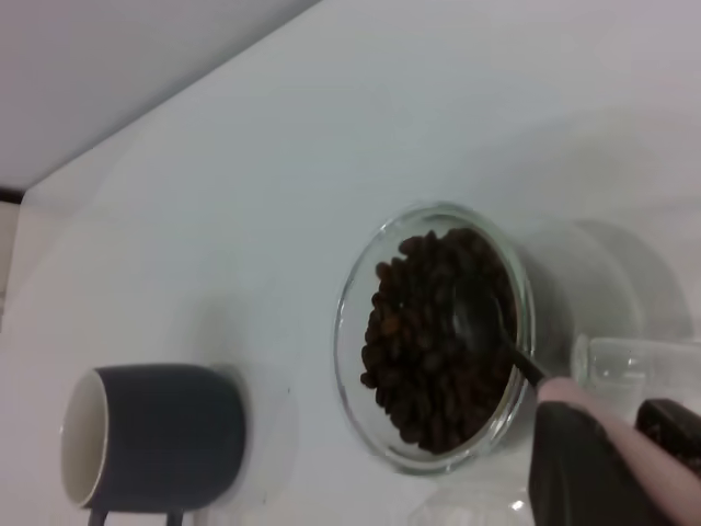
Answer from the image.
- the beans seen at (x=422, y=351) vs the spot at pixel (x=294, y=432) nearer: beans seen at (x=422, y=351)
- depth reading for the spot at pixel (x=137, y=47) (centimetres): 51.8
- depth at the spot at pixel (x=469, y=404) (centimetres): 21.9
- the spot at pixel (x=24, y=79) camera range (centimetres): 58.4
- deeper of the spot at pixel (x=104, y=275) and the spot at pixel (x=246, y=98): spot at pixel (x=104, y=275)
- the spot at pixel (x=60, y=354) distance to camera (centimetres): 70.7
- 3D dist the spot at pixel (x=469, y=404) to the beans seen at (x=422, y=351) (centimetres): 2.6
